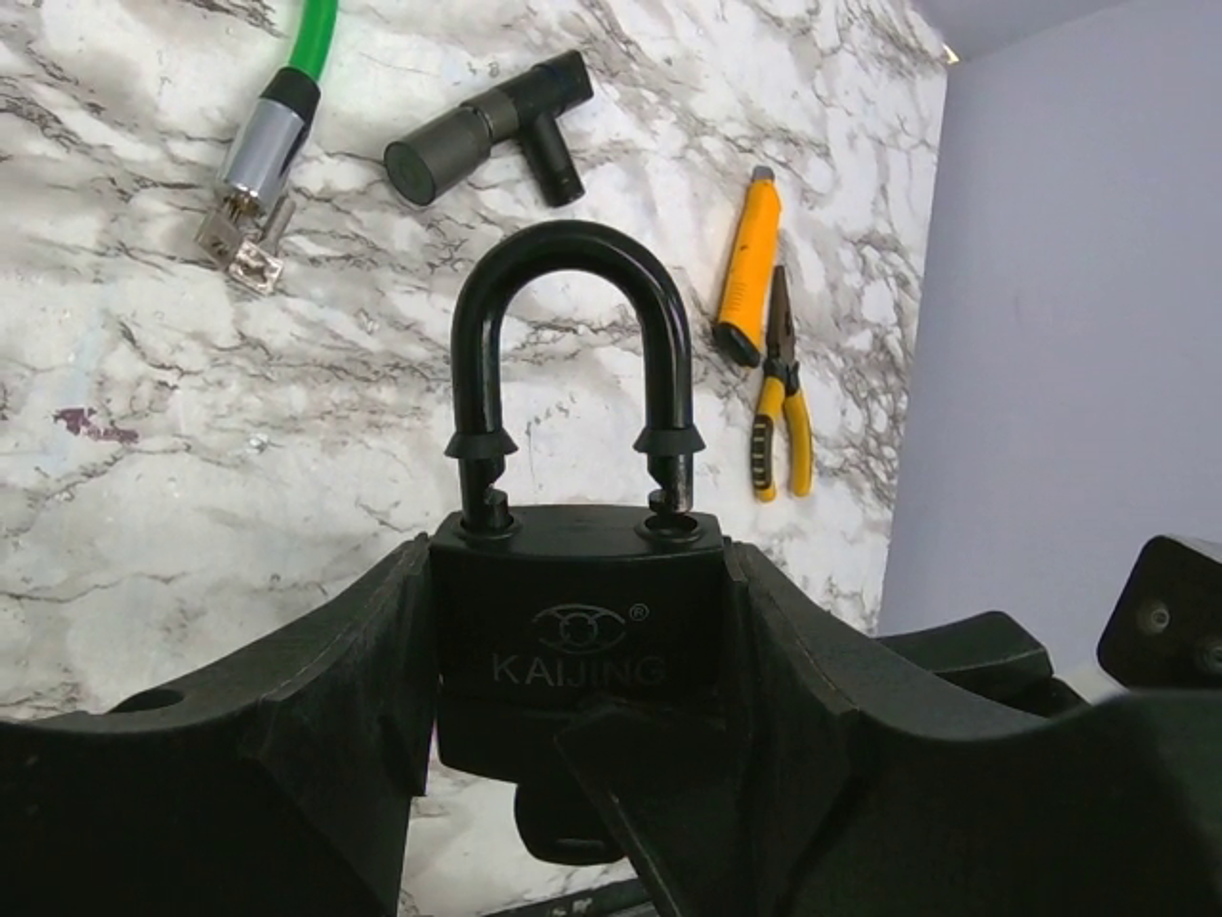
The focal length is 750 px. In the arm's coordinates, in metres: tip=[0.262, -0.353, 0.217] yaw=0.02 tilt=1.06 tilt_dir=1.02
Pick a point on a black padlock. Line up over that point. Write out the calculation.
Black padlock: pixel (573, 631)
Going straight down, the gripper lands at: (583, 562)
Gap right in the image ≈ -0.014 m
Gap up in the image ≈ -0.009 m
Image right, in the arm's axes = (cos(yaw), sin(yaw)) = (cos(0.02), sin(0.02)) = (1.000, 0.020)
Image up, in the arm's axes = (-sin(yaw), cos(yaw)) = (-0.020, 1.000)
Move = gap right × image right + gap up × image up = -0.014 × (1.000, 0.020) + (-0.009) × (-0.020, 1.000) = (-0.014, -0.009) m
Goal = tip + move = (0.262, -0.353) + (-0.014, -0.009) = (0.248, -0.362) m
Distance to move = √((-0.014)² + (-0.009)²) = 0.017 m
Already lined up (within 0.02 m)? 0.017 < 0.02, so yes
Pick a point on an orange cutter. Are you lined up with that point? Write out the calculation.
Orange cutter: pixel (749, 258)
Going straight down, the gripper lands at: (583, 562)
Gap right in the image ≈ 0.301 m
Gap up in the image ≈ 0.137 m
Image right, in the arm's axes = (cos(yaw), sin(yaw)) = (cos(0.02), sin(0.02)) = (1.000, 0.020)
Image up, in the arm's axes = (-sin(yaw), cos(yaw)) = (-0.020, 1.000)
Move = gap right × image right + gap up × image up = 0.301 × (1.000, 0.020) + 0.137 × (-0.020, 1.000) = (0.298, 0.143) m
Goal = tip + move = (0.262, -0.353) + (0.298, 0.143) = (0.560, -0.210) m
Distance to move = √(0.298² + 0.143²) = 0.331 m
Lined up (within 0.02 m)? 0.331 ≥ 0.02, so no
